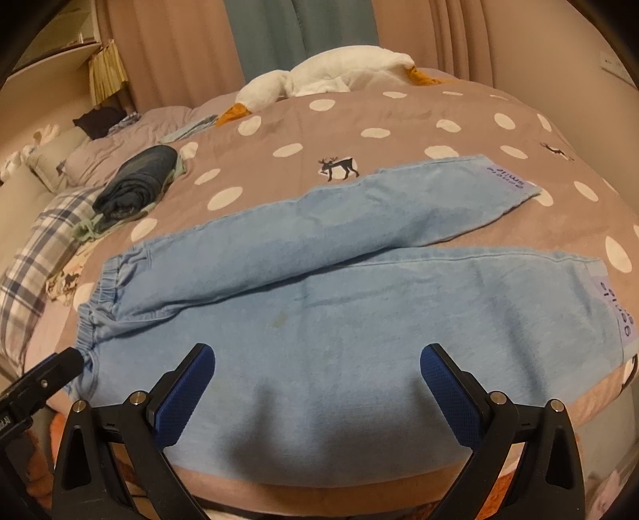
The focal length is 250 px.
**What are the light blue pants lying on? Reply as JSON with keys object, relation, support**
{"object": "light blue pants", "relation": "on", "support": "bed with polka-dot bedding"}

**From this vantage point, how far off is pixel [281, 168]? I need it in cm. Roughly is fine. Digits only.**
42

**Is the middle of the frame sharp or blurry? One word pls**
Sharp

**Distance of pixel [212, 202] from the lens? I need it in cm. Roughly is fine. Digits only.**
39

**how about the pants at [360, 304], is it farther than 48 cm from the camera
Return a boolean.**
False

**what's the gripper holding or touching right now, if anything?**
Nothing, the jaws are open and empty.

